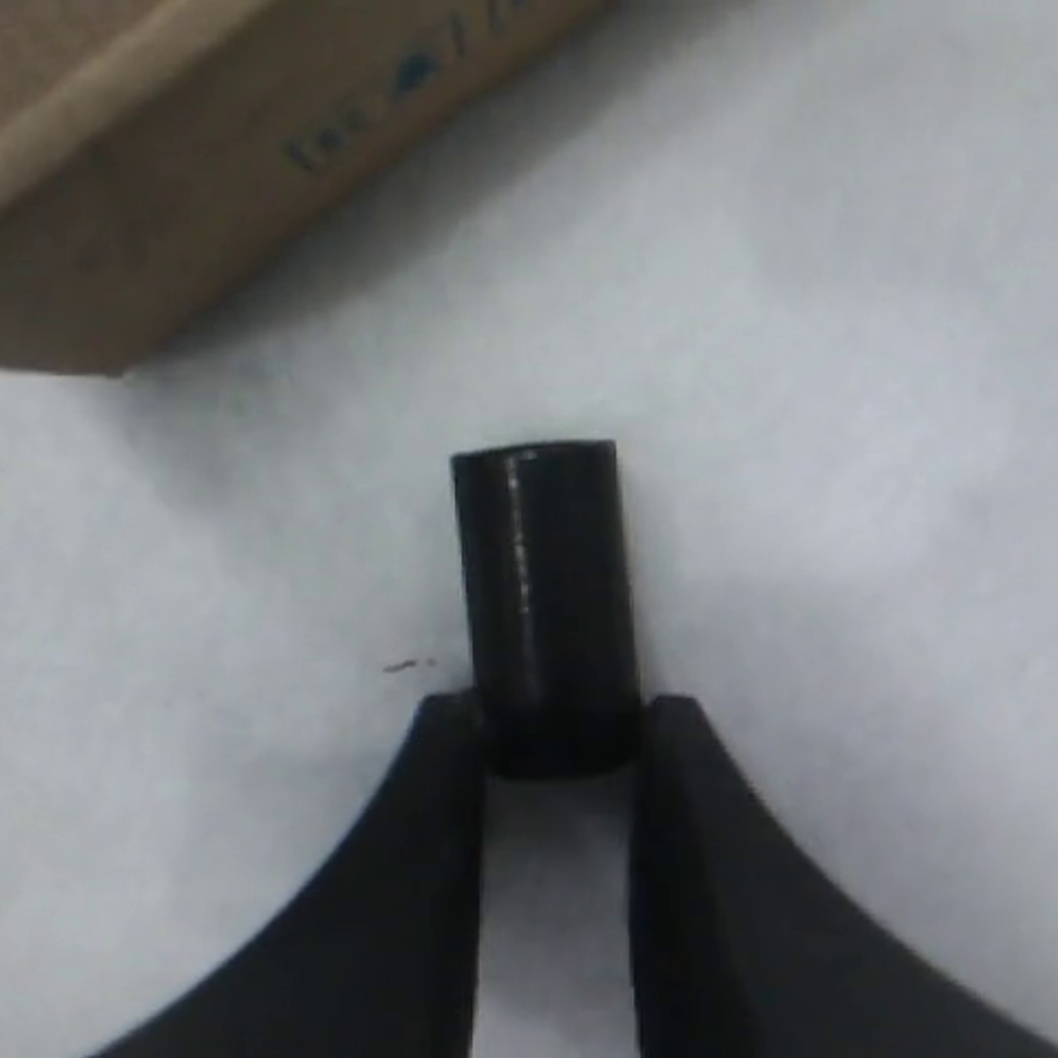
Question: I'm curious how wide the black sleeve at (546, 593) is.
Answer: 1.8cm

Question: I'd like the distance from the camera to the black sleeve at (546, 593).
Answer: 11.0cm

